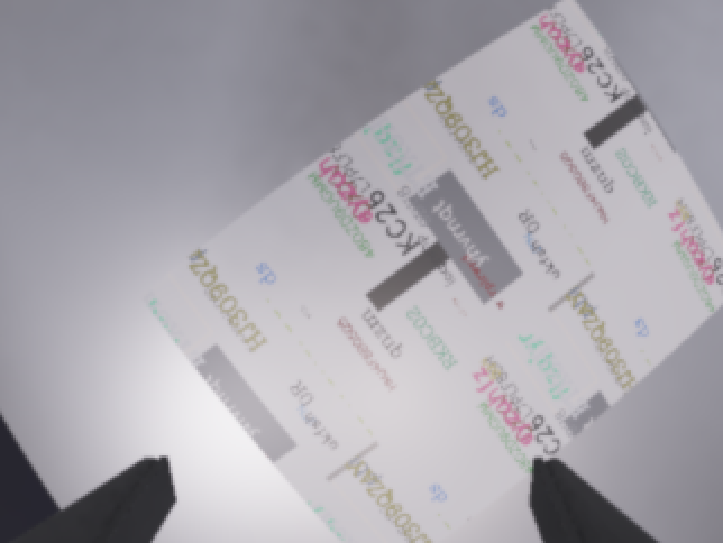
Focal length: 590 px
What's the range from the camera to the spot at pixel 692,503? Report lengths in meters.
Seen from the camera, the spot at pixel 692,503 lies at a depth of 0.324 m.
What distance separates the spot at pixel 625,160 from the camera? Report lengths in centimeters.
From the lens, the spot at pixel 625,160 is about 31.3 cm away.
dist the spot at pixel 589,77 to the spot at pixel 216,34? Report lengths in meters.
The Euclidean distance from the spot at pixel 589,77 to the spot at pixel 216,34 measures 0.210 m.
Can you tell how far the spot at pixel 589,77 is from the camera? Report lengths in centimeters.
The spot at pixel 589,77 lies at roughly 31.1 cm from the camera.
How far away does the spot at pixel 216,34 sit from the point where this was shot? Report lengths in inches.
The spot at pixel 216,34 lies at roughly 11.6 in from the camera.
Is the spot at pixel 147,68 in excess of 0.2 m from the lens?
yes
